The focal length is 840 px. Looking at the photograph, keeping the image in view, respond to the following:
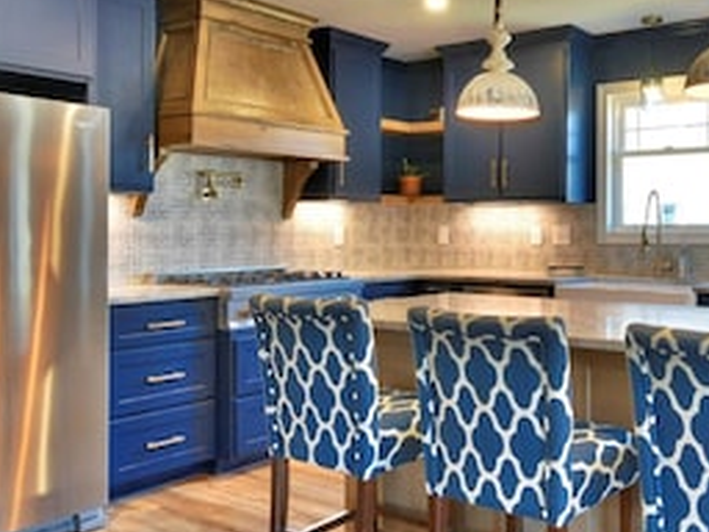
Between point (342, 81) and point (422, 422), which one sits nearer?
point (422, 422)

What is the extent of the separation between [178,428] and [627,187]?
2.96 m

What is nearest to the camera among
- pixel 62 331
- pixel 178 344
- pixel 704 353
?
pixel 704 353

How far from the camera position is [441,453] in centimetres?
236

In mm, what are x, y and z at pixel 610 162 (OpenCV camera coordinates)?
(1647, -665, 5139)

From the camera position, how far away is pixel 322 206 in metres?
6.00

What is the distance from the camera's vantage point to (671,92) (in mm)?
4544

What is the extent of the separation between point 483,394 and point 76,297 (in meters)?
2.03

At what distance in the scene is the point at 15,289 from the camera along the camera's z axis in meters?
3.46

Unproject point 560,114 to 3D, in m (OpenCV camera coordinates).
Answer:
(1.31, -0.95, 5.12)

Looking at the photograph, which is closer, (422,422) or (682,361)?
(682,361)

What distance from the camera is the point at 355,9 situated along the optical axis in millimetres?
4825

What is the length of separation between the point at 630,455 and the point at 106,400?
7.74 feet

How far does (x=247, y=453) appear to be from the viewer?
4.55 m

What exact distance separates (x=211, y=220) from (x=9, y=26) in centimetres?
194

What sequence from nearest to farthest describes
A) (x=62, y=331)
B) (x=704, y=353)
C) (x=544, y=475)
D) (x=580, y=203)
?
(x=704, y=353)
(x=544, y=475)
(x=62, y=331)
(x=580, y=203)

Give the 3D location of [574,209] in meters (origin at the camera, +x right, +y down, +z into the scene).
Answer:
(1.52, -0.39, 5.54)

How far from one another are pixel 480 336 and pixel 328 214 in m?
3.93

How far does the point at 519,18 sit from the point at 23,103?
2.74 meters

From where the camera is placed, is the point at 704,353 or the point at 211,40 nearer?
the point at 704,353

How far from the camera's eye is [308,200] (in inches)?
226

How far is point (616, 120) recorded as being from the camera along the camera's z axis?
5.12m

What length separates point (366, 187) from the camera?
570 cm
